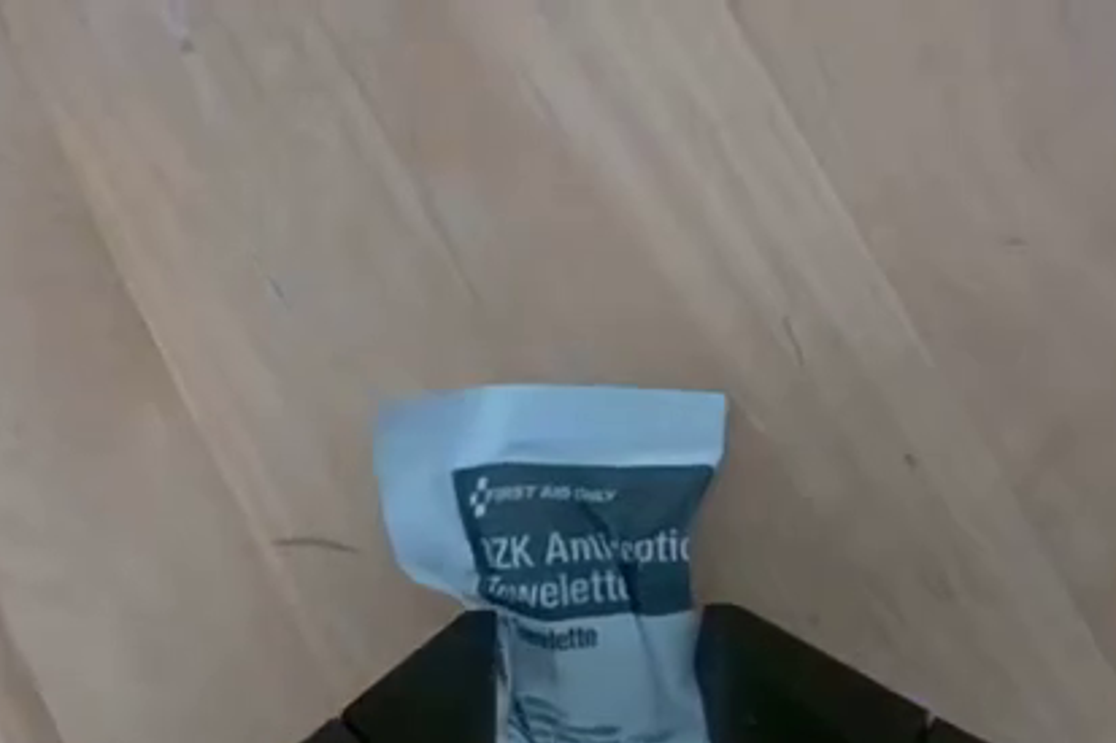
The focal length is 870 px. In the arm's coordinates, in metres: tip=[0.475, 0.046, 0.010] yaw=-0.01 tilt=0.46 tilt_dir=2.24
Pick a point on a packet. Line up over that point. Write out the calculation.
Packet: pixel (579, 587)
Where the gripper would land: (595, 639)
Gap right in the picture ≈ -0.001 m
Gap up in the picture ≈ 0.006 m
Picture right, in the arm's axes = (cos(yaw), sin(yaw)) = (cos(-0.01), sin(-0.01)) = (1.000, -0.010)
Picture up, in the arm's axes = (-sin(yaw), cos(yaw)) = (0.010, 1.000)
Move = gap right × picture right + gap up × picture up = -0.001 × (1.000, -0.010) + 0.006 × (0.010, 1.000) = (-0.001, 0.006) m
New position = tip + move = (0.475, 0.046) + (-0.001, 0.006) = (0.474, 0.052) m
Length of the move = √((-0.001)² + 0.006²) = 0.006 m
Already lined up (within 0.02 m)? 0.006 < 0.02, so yes
